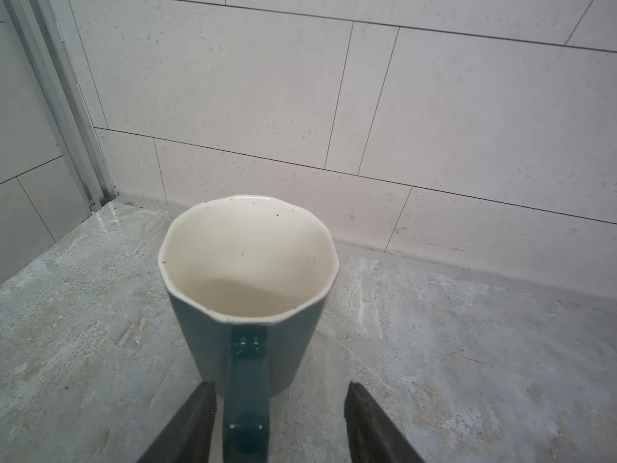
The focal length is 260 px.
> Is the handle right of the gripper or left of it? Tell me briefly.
Left, I think.
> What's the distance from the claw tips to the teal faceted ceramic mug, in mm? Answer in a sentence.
I estimate 95 mm.
